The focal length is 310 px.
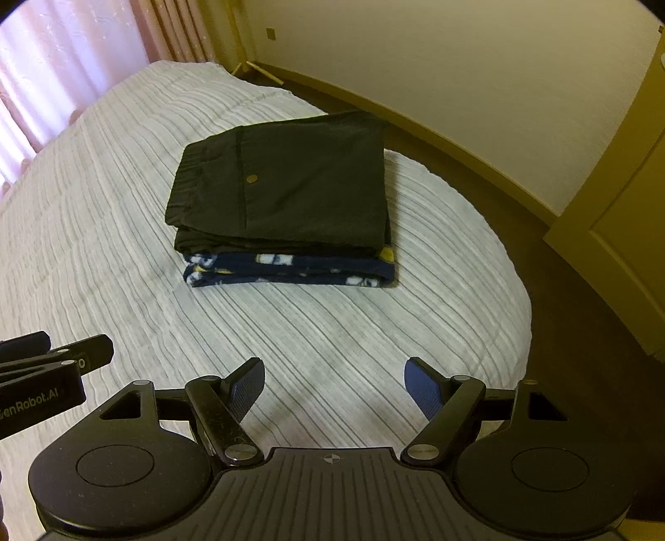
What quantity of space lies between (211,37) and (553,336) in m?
2.212

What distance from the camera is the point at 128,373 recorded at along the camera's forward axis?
14.32 inches

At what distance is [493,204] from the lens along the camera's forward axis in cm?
109.7

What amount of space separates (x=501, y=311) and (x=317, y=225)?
26.6cm

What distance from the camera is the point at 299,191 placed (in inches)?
13.63

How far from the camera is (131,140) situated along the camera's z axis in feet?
1.984

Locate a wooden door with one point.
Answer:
(624, 249)

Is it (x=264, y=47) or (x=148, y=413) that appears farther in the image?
(x=264, y=47)

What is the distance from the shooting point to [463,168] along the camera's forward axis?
3.883 ft

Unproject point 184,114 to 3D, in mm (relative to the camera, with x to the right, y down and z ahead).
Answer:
(-362, -425, 609)

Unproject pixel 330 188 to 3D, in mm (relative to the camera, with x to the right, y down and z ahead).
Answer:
(-2, -116, 349)

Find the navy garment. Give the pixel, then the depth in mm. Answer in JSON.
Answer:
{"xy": [290, 271], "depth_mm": 371}

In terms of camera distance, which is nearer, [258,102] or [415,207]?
[415,207]

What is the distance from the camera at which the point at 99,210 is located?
51.7 centimetres

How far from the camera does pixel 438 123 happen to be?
1.108m

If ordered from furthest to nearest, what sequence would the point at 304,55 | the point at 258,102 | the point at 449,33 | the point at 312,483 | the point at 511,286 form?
the point at 304,55, the point at 449,33, the point at 258,102, the point at 511,286, the point at 312,483

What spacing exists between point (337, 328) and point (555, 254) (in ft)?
3.622

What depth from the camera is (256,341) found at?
0.354 m

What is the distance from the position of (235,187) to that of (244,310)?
0.151m
